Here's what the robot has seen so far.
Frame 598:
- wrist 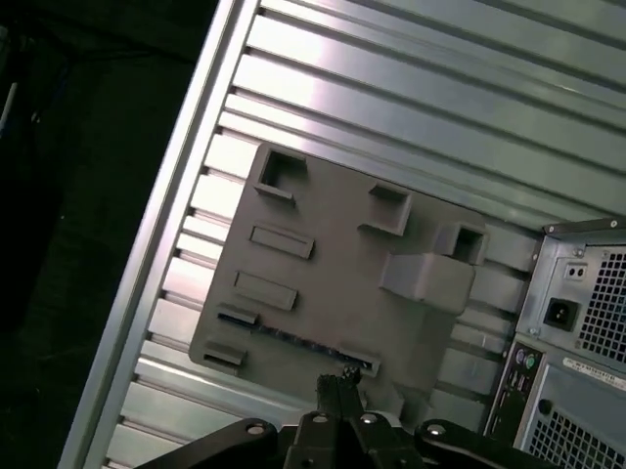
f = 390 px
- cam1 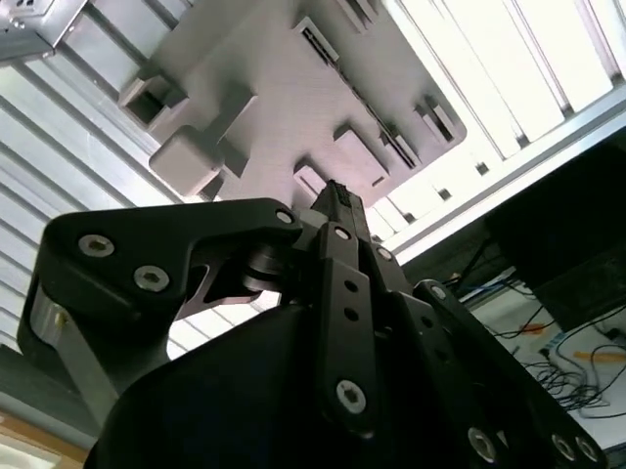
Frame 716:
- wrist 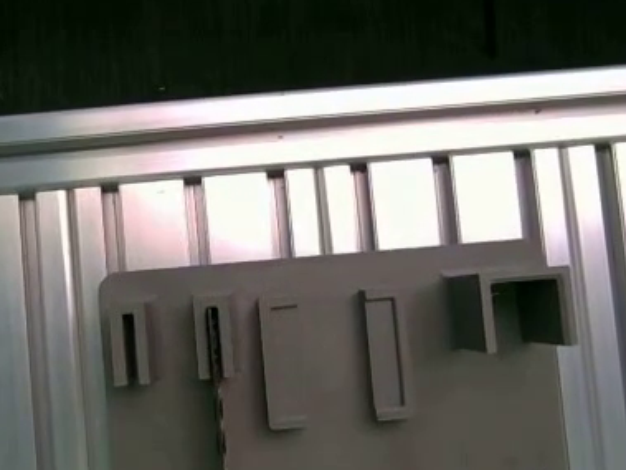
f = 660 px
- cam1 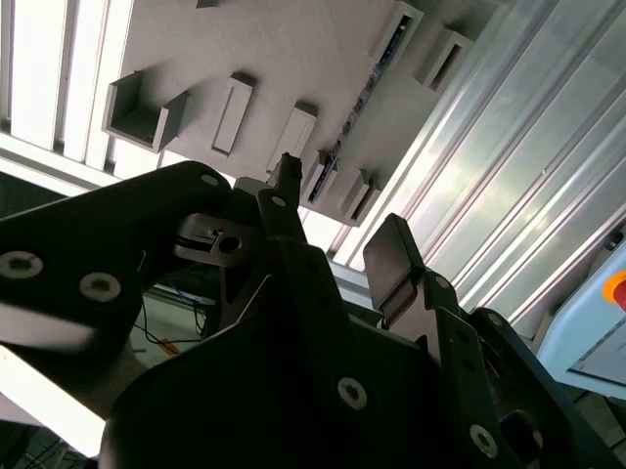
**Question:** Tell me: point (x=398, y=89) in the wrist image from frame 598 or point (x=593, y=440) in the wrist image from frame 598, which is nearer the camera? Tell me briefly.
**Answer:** Point (x=593, y=440) in the wrist image from frame 598 sits closer.

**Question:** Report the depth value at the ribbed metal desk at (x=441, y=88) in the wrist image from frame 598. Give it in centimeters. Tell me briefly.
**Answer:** I'd estimate 36.1 centimeters.

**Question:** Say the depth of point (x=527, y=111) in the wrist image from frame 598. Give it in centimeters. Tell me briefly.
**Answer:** Approximately 36.1 centimeters.

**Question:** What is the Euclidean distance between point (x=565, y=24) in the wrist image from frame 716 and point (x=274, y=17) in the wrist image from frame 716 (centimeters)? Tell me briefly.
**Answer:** The distance is about 49.6 centimeters.

